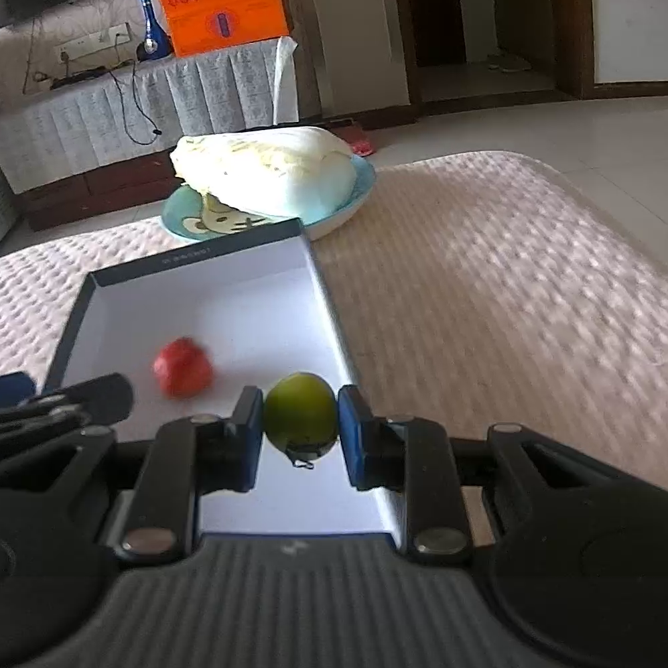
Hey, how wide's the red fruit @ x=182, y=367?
Somewhere near 1.3 in.
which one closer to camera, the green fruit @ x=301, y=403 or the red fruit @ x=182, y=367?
The nearer one is the green fruit.
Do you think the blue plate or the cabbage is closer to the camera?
The cabbage is the nearer one.
